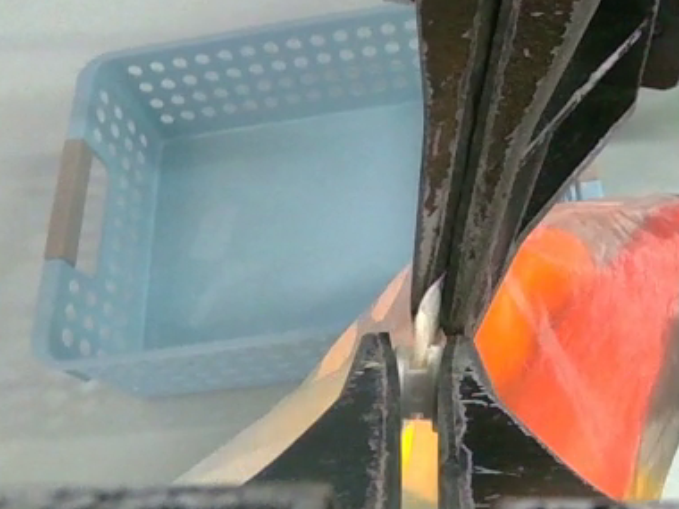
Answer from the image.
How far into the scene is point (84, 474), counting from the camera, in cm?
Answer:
Approx. 46 centimeters.
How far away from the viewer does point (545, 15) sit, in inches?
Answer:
Approx. 5 inches.
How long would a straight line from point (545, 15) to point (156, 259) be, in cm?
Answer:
Approx. 43 centimeters.
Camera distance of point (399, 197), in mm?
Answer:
Approx. 497 millimeters.
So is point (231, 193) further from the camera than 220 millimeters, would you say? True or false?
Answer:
True.
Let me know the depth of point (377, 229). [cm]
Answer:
Approx. 49 centimeters.
